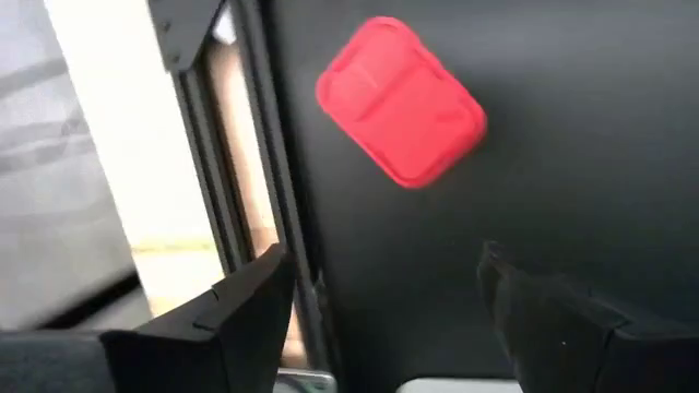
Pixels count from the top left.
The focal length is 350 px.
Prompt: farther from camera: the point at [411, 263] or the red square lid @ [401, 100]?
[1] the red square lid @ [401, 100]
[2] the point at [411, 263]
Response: 2

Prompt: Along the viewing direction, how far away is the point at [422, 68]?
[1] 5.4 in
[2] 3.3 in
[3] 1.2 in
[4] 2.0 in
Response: 1

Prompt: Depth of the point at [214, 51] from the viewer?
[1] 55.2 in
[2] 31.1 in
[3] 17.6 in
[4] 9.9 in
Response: 4

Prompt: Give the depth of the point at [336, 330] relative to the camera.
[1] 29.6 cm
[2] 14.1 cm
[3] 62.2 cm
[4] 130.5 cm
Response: 1

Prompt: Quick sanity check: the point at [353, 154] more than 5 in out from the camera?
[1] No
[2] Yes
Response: 2

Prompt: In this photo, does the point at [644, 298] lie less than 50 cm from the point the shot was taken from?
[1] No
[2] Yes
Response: 2

